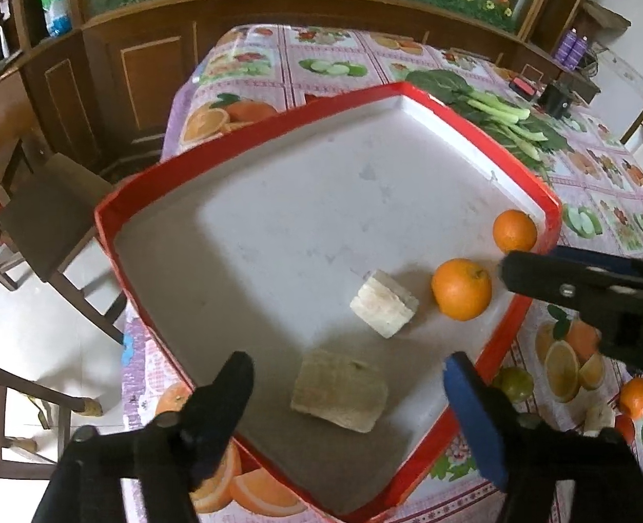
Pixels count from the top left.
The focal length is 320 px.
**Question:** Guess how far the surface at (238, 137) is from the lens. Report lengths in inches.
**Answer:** 7.5in

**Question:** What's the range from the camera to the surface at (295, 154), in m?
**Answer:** 0.223m

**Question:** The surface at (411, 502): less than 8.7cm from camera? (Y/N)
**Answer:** N

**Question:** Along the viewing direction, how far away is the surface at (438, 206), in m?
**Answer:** 0.219m

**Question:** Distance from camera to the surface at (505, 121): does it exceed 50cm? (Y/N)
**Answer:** N

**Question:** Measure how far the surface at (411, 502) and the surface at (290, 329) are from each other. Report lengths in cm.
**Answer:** 11.0cm

